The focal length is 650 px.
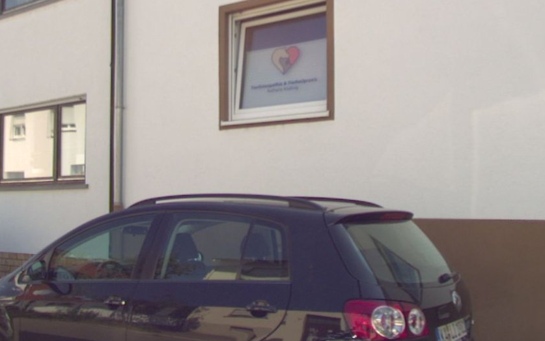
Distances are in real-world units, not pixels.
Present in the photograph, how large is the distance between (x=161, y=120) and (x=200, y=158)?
2.57 ft

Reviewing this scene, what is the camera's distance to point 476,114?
5.97 metres

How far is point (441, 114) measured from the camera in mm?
6103

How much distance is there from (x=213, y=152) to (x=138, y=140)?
3.94 feet

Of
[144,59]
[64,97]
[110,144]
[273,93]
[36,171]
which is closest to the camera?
[273,93]

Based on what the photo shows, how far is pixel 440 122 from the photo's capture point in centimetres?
610

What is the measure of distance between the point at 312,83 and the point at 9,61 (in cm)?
562

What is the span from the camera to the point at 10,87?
33.2ft

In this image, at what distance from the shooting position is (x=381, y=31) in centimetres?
646

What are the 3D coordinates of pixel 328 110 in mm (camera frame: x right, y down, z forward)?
(543, -588, 6689)

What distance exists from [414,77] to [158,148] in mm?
3225

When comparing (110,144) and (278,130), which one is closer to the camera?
(278,130)

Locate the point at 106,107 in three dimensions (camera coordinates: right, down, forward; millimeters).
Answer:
(-2308, -857, 8832)

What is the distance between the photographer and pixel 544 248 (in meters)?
5.59

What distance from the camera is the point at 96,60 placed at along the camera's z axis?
9026 mm

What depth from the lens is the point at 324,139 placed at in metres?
6.72

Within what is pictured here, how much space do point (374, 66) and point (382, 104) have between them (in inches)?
14.5

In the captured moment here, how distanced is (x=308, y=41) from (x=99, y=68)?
330cm

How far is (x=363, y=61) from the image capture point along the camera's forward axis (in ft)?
21.5

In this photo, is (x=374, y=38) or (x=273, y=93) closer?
(x=374, y=38)

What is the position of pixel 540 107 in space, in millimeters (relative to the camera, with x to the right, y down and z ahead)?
(2177, -500, 5685)

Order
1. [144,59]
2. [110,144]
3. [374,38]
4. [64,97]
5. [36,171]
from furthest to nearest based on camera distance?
[36,171] > [64,97] > [110,144] > [144,59] > [374,38]
